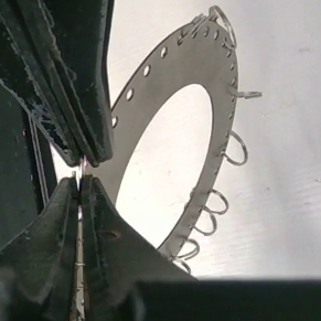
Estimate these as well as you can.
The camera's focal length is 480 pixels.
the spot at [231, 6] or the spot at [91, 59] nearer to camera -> spot at [91, 59]
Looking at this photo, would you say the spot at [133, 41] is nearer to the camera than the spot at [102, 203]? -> no
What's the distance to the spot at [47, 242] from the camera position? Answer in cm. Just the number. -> 9.1
